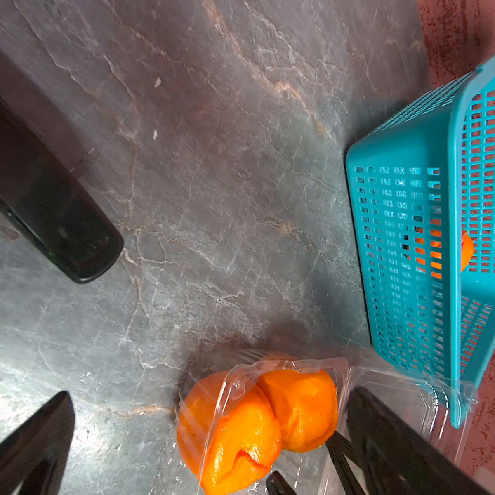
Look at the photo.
> What forward advance puts the fingertips level with the teal basket near x=435, y=170? Answer in a sentence.
Along the gripper's pointing direction, the teal basket near x=435, y=170 lies ahead of the fingertips by 0.158 metres.
> What left/right and up/down correction puts the teal basket near x=435, y=170 dead ahead of the jaws? Answer in a sentence.
Before approaching the teal basket near x=435, y=170, the arm must first move 0.178 metres to the right and 0.038 metres up.
> If the end effector travels 0.2 metres straight along where it's pointed, does it stop short of the orange near x=301, y=394? (yes/no)
No
